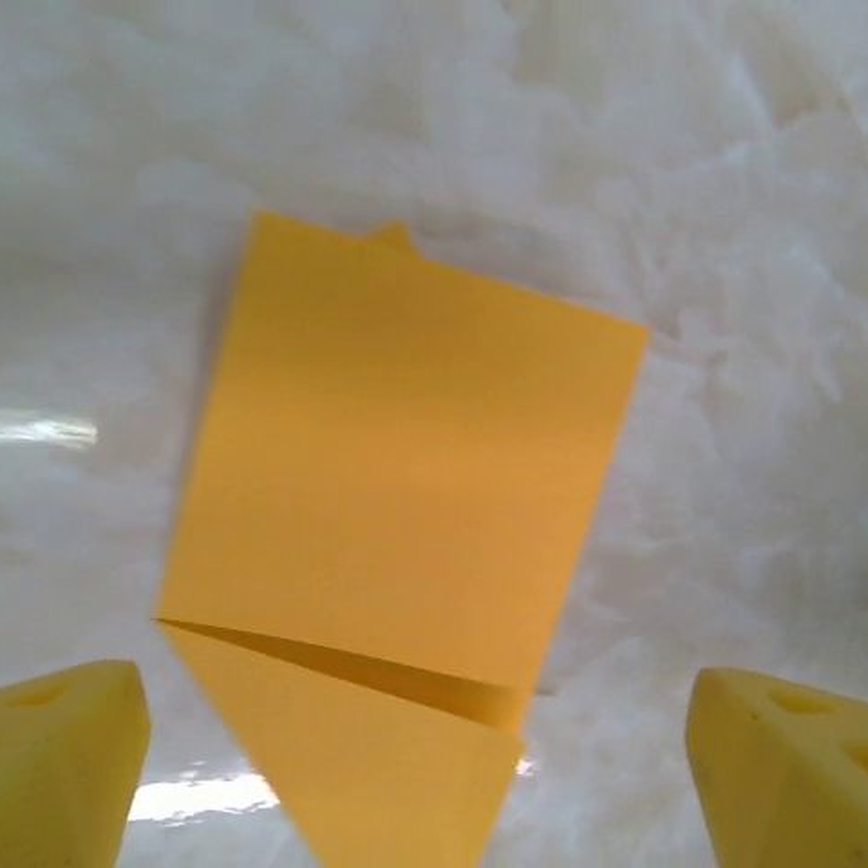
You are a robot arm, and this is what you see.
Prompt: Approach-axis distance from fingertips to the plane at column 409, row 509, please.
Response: 0.070m.

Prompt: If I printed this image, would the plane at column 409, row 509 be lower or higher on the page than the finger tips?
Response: Higher.

